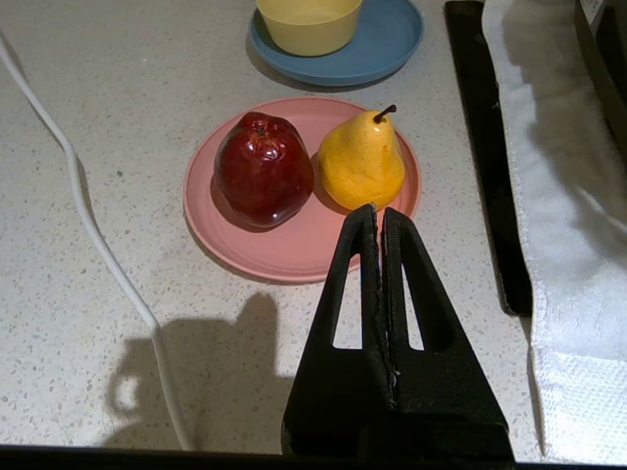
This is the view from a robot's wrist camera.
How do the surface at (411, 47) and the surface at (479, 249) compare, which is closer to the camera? The surface at (479, 249).
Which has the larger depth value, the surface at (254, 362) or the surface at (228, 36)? The surface at (228, 36).
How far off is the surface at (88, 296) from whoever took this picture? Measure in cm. 33.6 centimetres.
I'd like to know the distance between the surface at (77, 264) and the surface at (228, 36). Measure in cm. 32.8 centimetres.
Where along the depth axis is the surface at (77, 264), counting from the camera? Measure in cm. 35.2 centimetres.
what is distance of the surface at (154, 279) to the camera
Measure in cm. 34.2 centimetres.
